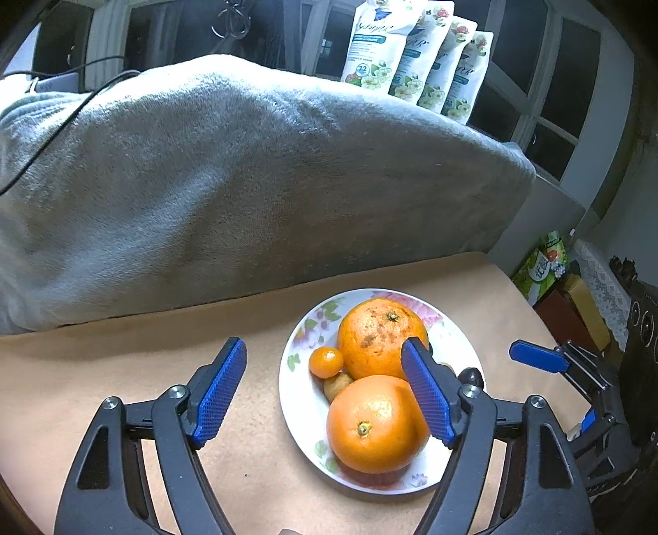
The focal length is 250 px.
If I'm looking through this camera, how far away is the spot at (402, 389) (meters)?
0.12 m

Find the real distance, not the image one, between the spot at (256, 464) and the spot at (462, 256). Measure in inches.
14 in

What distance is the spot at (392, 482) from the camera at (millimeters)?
119 mm

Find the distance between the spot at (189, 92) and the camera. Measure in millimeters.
98 mm

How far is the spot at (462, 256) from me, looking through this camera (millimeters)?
344 mm

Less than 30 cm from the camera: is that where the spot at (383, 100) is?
yes

